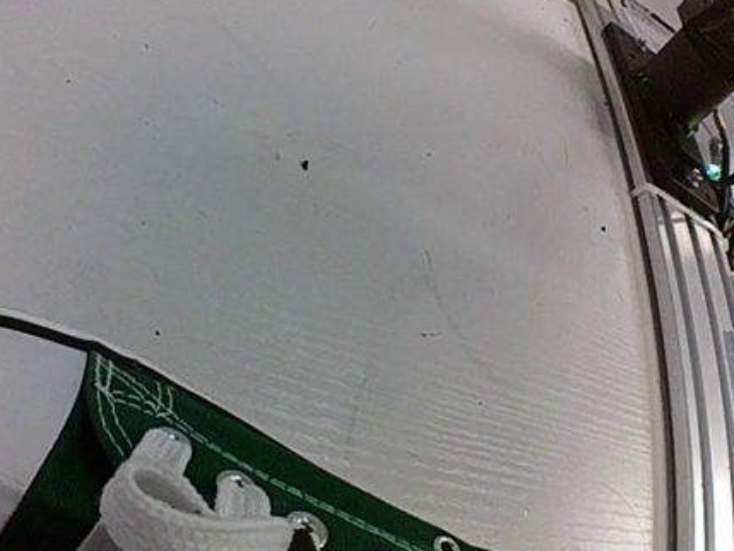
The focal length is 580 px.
(1) Find which of the aluminium rail at (700, 367) and pixel (714, 180) lies farther from the camera.
Solution: Pixel (714, 180).
(2) So how far is the aluminium rail at (700, 367) from pixel (459, 531)?
Solution: 7.2 in.
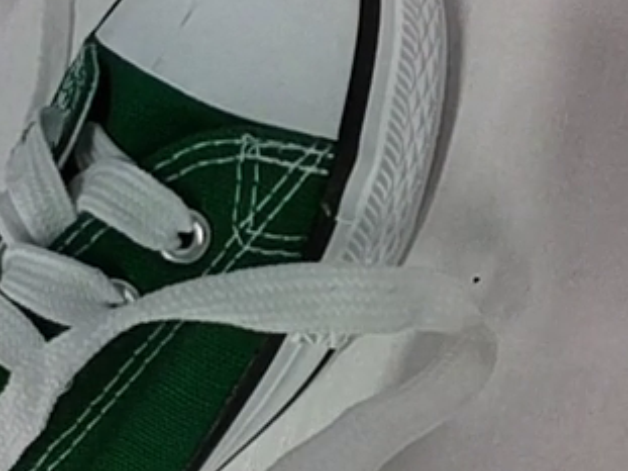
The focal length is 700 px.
(3) Find which of the shoe at (144, 431) and pixel (392, 465) lies farther from the camera.
Solution: Pixel (392, 465).
(4) So how far is the shoe at (144, 431) from pixel (368, 381)?
Solution: 2.0 in.
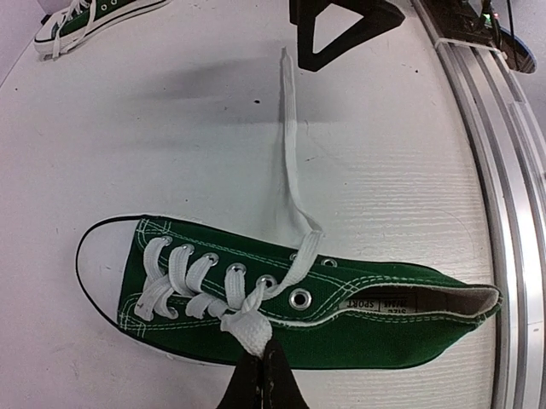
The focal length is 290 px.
(5) Find which of pixel (444, 337) and the aluminium rail at (504, 154) lies farther from the camera.
Solution: The aluminium rail at (504, 154).
(6) So how far is the aluminium rail at (504, 154) from pixel (408, 149)?
Solution: 3.7 in.
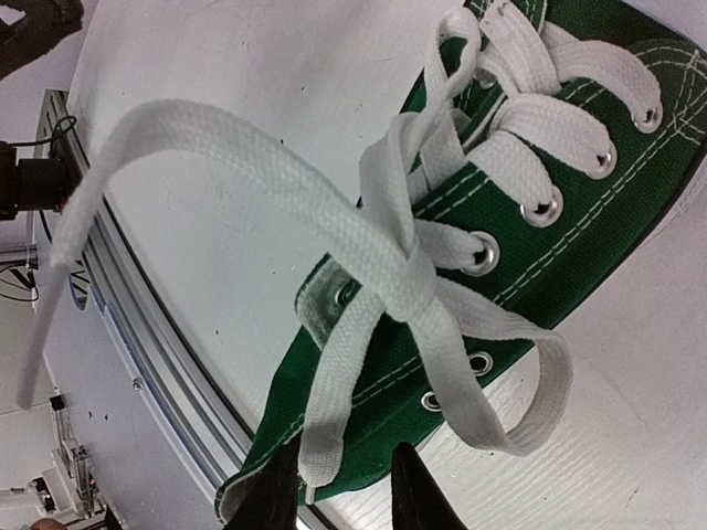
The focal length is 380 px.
(7) Find which of pixel (21, 260) and the metal rail at (133, 331) lies farther from the camera.
Solution: Pixel (21, 260).
(8) So how far is the metal rail at (133, 331) from pixel (497, 76)?
Solution: 12.3 in.
